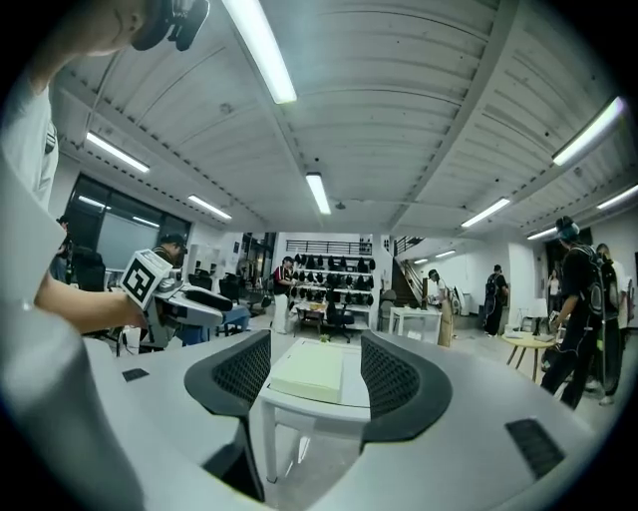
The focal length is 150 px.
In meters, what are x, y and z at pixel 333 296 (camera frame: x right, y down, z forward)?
(0.396, 0.966, 3.439)

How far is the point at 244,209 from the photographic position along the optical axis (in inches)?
145.00

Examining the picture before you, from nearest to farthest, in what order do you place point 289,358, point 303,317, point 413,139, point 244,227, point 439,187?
point 289,358 < point 413,139 < point 439,187 < point 303,317 < point 244,227

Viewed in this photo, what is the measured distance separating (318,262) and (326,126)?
110.45 inches

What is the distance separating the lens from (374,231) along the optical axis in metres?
4.082

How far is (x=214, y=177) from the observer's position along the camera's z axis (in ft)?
7.744

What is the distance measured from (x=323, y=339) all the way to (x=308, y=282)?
2.831 m

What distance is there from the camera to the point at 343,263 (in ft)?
11.745

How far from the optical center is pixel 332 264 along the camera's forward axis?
3.621m

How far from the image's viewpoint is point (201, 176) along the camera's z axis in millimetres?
2258

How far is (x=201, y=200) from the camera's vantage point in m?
2.508

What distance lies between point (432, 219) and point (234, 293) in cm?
457.4

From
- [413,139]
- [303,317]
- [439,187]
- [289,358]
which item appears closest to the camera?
[289,358]

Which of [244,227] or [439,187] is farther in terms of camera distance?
[244,227]

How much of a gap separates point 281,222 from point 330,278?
7.804 feet

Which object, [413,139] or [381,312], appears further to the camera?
[381,312]

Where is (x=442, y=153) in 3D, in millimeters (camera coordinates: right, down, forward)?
(1536, -1251, 1313)

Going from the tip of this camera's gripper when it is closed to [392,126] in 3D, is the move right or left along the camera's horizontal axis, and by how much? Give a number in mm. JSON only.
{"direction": "right", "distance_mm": 851}

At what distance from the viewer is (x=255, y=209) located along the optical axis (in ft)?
12.237

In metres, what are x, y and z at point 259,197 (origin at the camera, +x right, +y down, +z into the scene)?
(-1.273, -1.311, 3.148)

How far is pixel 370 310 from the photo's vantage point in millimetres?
3399

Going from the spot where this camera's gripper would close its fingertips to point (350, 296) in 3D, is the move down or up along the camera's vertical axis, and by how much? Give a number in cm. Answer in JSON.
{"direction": "down", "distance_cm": 90.2}

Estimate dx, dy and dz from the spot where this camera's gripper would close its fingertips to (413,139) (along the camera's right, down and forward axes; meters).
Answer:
(1.168, -1.449, 1.255)

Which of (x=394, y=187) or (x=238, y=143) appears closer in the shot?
(x=238, y=143)

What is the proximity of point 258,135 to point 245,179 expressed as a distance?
1106 mm

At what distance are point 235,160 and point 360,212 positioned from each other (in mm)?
2848

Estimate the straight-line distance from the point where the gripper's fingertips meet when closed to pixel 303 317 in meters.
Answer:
3.407
